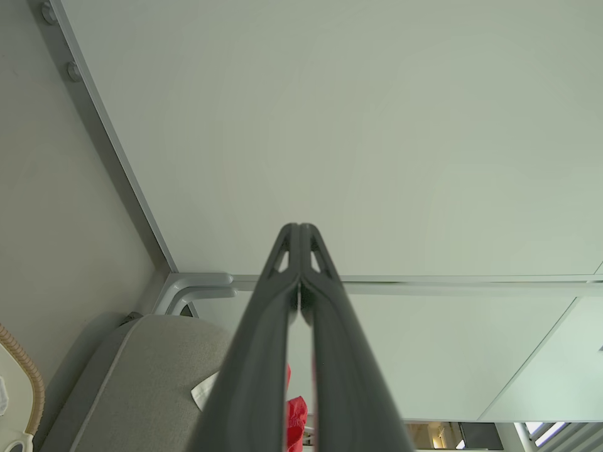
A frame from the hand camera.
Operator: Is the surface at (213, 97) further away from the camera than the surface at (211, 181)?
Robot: no
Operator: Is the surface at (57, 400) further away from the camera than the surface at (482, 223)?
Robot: no
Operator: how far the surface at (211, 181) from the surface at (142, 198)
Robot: 18.5 centimeters
